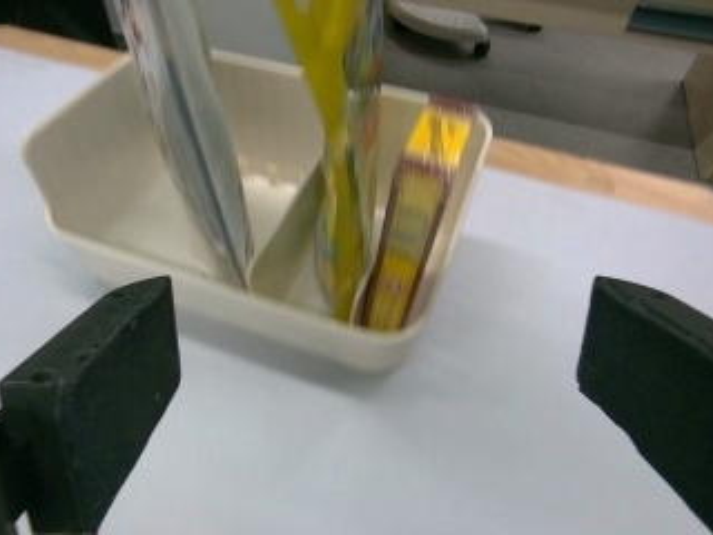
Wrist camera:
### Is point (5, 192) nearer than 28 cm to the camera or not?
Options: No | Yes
No

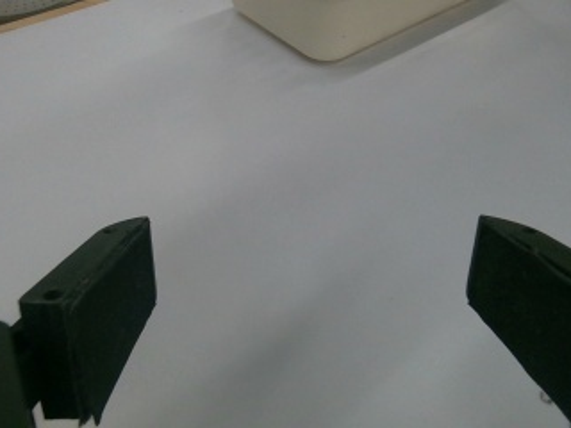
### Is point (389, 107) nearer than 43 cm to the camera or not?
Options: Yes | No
Yes

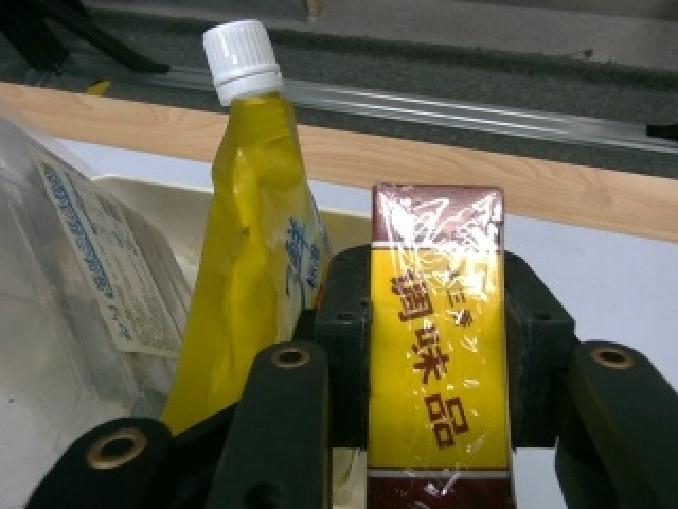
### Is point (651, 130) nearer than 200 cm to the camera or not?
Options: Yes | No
Yes

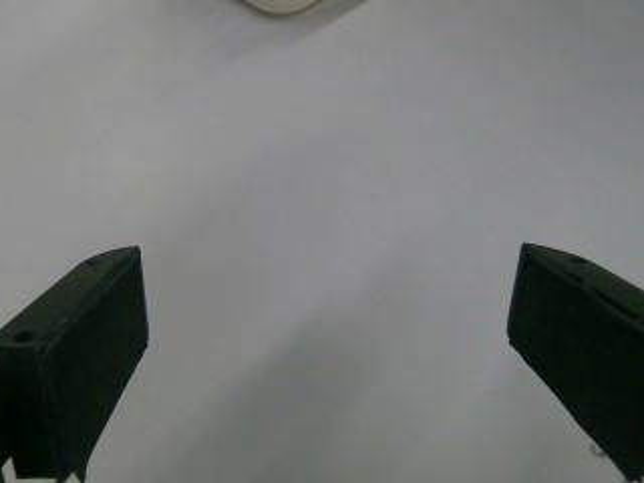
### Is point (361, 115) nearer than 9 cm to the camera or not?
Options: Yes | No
No

